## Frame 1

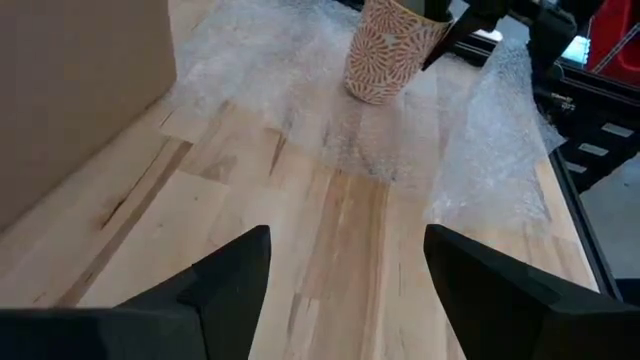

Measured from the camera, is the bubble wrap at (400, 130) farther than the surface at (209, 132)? Yes.
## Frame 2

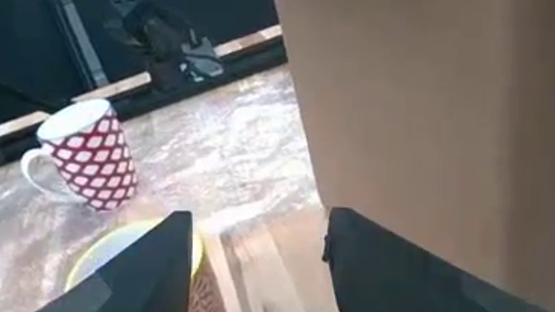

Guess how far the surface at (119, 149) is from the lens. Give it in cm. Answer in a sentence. It's about 51 cm away.
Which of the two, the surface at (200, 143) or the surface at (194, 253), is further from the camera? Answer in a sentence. The surface at (200, 143) is the farther one.
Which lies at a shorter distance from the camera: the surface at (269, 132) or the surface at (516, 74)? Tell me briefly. The surface at (516, 74), it seems.
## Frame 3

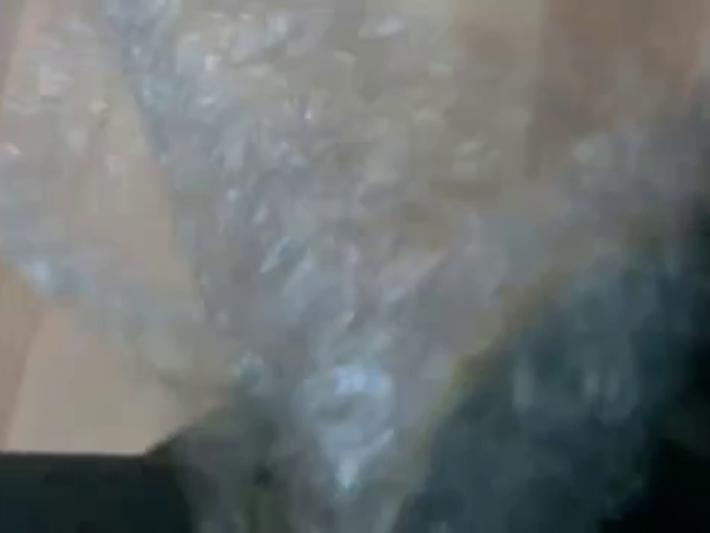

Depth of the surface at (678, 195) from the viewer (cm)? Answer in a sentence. That's 15 cm.
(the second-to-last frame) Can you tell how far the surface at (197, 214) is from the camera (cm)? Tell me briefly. About 49 cm.
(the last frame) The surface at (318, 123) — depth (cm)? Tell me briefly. Approximately 14 cm.
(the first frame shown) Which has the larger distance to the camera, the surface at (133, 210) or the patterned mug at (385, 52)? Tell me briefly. The patterned mug at (385, 52).
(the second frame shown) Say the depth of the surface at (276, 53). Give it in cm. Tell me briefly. 78 cm, roughly.
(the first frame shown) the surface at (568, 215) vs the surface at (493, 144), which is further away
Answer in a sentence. The surface at (493, 144) lies farther out.
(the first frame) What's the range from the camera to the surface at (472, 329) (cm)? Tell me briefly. Close to 8 cm.
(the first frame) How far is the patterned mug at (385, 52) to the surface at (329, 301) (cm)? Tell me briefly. Approximately 24 cm.
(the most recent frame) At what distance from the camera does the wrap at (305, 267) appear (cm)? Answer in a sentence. That's 14 cm.
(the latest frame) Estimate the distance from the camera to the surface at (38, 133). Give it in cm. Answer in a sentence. The surface at (38, 133) sits about 13 cm away.
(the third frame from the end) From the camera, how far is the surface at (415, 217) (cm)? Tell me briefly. Roughly 28 cm.
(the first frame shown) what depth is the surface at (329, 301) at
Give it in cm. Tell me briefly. Around 22 cm.
